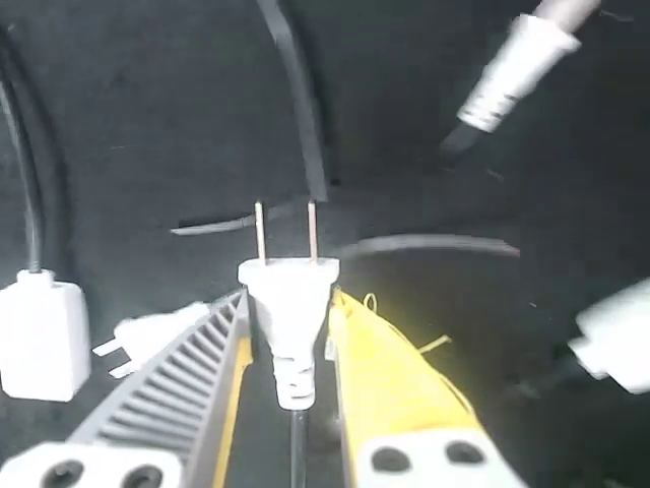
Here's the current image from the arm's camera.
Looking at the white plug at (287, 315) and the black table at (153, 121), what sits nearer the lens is the white plug.
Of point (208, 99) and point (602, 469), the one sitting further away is point (602, 469).
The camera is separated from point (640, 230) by 18.6 cm.
